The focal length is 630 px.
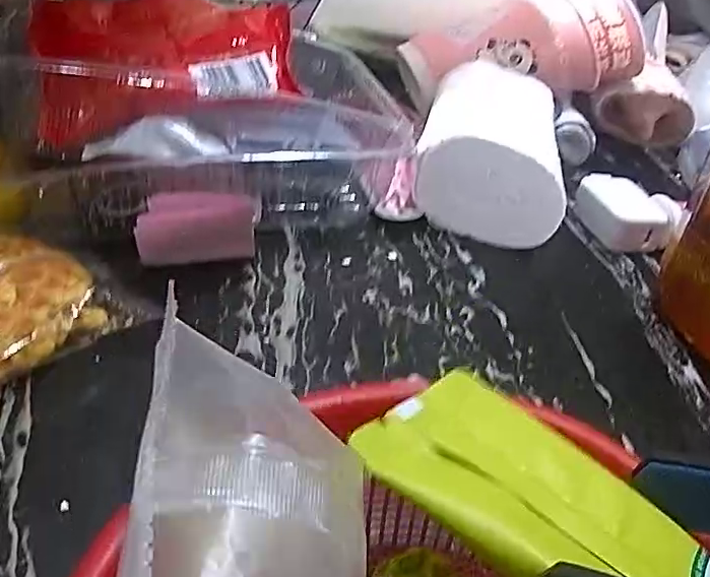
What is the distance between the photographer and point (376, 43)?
49.0 cm

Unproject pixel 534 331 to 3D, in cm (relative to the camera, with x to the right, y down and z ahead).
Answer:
(8.4, 1.7, 28.4)

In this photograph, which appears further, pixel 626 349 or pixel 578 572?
pixel 626 349

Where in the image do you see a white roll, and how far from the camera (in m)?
(489, 173), 0.308 m

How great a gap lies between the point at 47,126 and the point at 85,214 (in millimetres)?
47

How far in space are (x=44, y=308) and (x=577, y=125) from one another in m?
0.370

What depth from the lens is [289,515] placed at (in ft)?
0.274

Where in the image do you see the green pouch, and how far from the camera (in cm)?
[519, 488], 12.8 cm

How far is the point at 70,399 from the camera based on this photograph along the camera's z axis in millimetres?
214

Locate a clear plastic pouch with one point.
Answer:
(235, 569)

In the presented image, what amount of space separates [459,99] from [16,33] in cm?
23.0

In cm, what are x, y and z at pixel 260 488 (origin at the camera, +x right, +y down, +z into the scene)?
(-1.3, 2.8, 8.4)

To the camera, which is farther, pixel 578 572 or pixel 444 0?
pixel 444 0

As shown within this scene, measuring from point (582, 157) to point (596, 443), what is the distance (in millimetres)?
321

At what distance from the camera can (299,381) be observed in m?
0.238

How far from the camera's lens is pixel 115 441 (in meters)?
0.203

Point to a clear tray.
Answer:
(285, 152)

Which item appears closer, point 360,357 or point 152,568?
point 152,568

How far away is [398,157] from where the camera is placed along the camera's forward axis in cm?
32.3

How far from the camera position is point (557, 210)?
1.025 feet

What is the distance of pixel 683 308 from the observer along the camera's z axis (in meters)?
0.298
